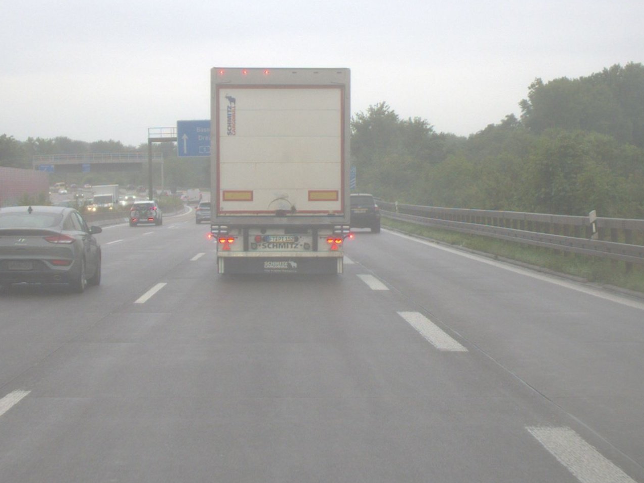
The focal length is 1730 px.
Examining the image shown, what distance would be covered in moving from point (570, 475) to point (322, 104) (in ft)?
71.2

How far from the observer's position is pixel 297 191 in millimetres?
31131

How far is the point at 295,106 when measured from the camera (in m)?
31.0

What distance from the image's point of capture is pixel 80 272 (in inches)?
1024

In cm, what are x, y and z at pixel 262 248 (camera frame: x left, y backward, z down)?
(106, -3104, 12)

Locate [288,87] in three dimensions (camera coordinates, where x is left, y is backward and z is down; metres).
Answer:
(0.60, -31.09, -2.75)

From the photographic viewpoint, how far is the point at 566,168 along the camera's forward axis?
66578 millimetres

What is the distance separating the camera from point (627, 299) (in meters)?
27.0

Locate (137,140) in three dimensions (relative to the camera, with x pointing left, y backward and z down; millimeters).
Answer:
(3300, -30845, -1791)

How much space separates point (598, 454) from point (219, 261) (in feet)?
68.2

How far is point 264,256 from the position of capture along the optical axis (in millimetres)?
31059

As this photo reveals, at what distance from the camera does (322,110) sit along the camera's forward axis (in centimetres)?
3109

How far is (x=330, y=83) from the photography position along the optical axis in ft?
102

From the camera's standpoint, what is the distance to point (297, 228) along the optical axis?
1225 inches

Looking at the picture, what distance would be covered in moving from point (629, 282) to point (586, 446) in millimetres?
18955

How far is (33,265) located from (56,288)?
74cm

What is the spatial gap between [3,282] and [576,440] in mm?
15941
